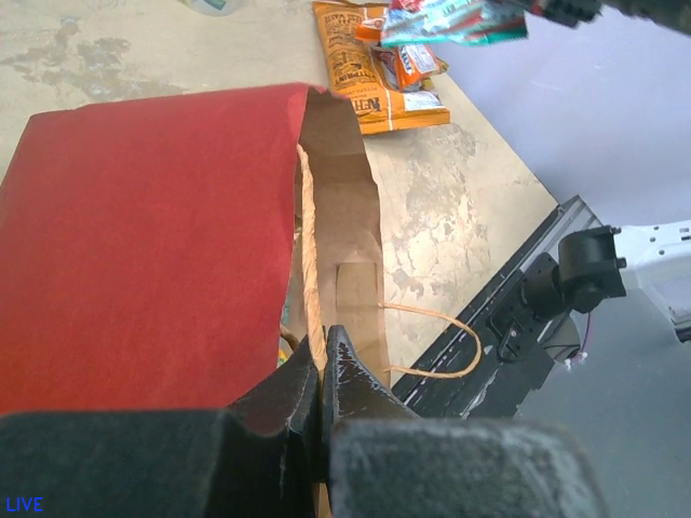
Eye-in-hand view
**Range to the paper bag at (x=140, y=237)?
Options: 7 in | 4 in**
7 in

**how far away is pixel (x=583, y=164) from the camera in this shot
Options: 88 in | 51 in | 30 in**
30 in

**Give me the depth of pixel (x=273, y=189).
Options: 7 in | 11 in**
7 in

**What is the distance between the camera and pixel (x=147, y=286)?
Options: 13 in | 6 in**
6 in

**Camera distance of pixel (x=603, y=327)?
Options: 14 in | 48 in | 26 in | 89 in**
26 in

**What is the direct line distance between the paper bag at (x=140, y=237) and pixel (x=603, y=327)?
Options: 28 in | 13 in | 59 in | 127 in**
28 in

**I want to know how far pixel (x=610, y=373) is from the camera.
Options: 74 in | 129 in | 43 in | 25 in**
25 in

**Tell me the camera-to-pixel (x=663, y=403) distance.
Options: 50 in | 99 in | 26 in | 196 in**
26 in

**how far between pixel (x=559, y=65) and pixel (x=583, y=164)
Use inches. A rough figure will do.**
7 in

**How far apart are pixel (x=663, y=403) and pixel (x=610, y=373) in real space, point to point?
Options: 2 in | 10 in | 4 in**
4 in

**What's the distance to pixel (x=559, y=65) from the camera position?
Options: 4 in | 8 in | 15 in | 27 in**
27 in

